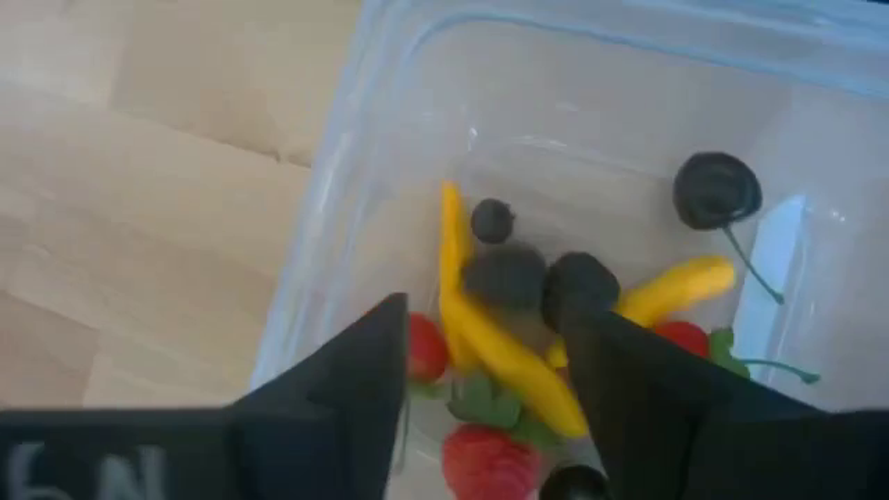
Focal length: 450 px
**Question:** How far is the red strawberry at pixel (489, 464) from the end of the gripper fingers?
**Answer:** About 58 mm from the red strawberry at pixel (489, 464).

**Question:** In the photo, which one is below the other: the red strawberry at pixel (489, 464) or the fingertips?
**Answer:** In the photo, the red strawberry at pixel (489, 464) is below the fingertips.

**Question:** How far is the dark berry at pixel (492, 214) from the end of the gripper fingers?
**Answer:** About 58 mm from the dark berry at pixel (492, 214).

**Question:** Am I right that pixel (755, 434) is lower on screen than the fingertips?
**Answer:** Yes.

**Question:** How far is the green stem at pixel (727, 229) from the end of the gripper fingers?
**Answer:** About 98 mm from the green stem at pixel (727, 229).

